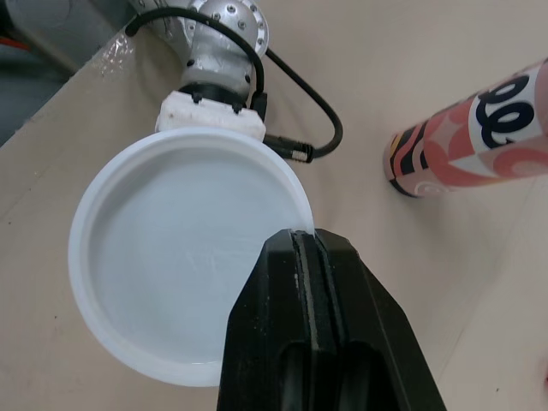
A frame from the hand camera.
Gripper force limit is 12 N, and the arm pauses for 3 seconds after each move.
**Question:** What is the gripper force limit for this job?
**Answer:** The gripper force limit is 12 N.

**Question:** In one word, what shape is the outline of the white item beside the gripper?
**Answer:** Round

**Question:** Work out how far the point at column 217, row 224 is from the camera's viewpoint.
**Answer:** 10.3 cm.

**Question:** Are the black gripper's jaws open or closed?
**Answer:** Closed, or nearly so

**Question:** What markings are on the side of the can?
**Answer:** It has bold dark lettering with pink, red and white shapes.

